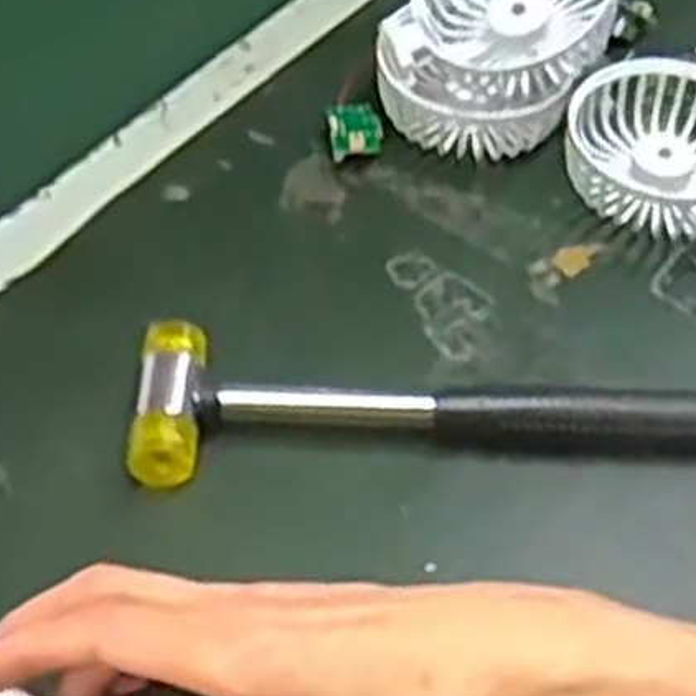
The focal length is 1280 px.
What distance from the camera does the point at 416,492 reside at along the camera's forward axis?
1.534 ft

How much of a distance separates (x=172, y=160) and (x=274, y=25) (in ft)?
0.390

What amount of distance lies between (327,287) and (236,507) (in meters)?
0.114

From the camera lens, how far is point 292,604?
0.355 m

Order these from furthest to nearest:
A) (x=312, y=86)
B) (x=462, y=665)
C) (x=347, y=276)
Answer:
(x=312, y=86), (x=347, y=276), (x=462, y=665)

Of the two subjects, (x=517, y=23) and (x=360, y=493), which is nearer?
(x=360, y=493)

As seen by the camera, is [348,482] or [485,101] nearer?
[348,482]

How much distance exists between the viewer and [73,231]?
0.560 meters

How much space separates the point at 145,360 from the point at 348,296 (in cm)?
9.4

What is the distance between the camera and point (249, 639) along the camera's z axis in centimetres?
34.1

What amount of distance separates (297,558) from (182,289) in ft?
0.431

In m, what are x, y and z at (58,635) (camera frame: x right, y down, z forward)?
(-0.080, 0.080, 0.355)

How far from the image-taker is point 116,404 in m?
0.490

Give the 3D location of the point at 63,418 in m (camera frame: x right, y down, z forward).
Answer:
(-0.107, 0.027, 0.488)

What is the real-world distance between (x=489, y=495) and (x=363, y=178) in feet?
0.573

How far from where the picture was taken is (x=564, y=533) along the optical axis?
0.463 m

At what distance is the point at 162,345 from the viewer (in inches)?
19.22

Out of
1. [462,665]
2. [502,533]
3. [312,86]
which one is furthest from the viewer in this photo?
[312,86]

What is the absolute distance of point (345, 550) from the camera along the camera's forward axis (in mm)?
460

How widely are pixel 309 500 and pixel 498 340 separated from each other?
4.31 inches

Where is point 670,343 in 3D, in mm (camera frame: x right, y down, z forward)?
(132, -2, 519)

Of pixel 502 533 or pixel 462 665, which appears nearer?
pixel 462 665

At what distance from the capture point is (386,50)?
57.8 cm
